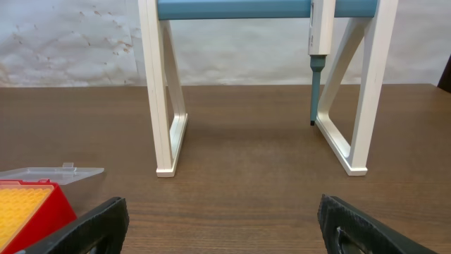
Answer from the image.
In the gripper's frame, what is the left/right and up/down move toward the tip box at (29, 201)? Answer in a sentence.
=> Move 21.0 centimeters to the left and 11.0 centimeters down to align with the tip box at (29, 201).
Still short of the pipette at (320, 42) after the jaws advance 10 centimeters straight ahead? (Y/N)
=> Y
Horizontal alignment with the pipette at (320, 42) requires moving which way, left or right? Answer in a sentence.
=> That's right.
How far must the end effector move forward until its tips are level with the tip box at (29, 201)? Tell me briefly.
=> Looks like 10.2 centimeters.
